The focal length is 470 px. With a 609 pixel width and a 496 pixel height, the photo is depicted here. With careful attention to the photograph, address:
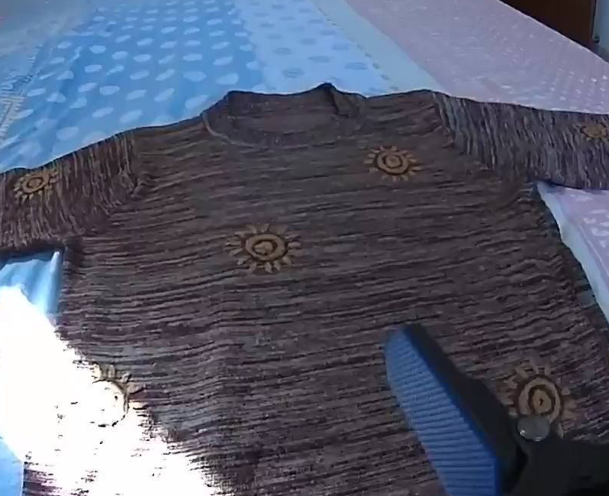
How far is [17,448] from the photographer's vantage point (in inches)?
9.16

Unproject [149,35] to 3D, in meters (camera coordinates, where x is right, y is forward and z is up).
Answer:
(-0.269, 0.752, 0.386)

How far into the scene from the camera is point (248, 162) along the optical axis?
0.44 metres

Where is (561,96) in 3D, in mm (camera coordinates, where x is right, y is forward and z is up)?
(352, 530, 180)

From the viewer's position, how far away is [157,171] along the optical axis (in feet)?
1.44

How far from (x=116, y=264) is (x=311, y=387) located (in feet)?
0.60

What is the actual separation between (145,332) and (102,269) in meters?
0.08

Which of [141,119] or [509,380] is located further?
[141,119]

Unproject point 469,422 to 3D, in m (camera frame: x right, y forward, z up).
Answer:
(0.032, 0.080, -0.032)

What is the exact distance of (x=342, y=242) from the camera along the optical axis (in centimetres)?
35.6

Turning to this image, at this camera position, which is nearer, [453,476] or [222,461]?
[453,476]

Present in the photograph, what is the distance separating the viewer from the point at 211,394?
26.6 centimetres

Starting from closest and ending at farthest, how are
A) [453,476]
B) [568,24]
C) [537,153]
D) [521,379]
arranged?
[453,476] → [521,379] → [537,153] → [568,24]

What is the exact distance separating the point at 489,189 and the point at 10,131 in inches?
22.94

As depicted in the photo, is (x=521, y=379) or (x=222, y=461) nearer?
(x=222, y=461)

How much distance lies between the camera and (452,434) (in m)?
0.09

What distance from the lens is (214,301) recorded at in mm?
316

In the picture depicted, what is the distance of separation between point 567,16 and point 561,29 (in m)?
0.10

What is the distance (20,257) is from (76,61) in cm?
49.1

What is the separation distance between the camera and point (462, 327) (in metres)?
0.30

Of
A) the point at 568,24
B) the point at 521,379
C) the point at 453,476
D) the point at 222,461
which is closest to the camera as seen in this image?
the point at 453,476

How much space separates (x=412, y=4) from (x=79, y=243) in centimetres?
77.6

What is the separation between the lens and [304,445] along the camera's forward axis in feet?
0.82
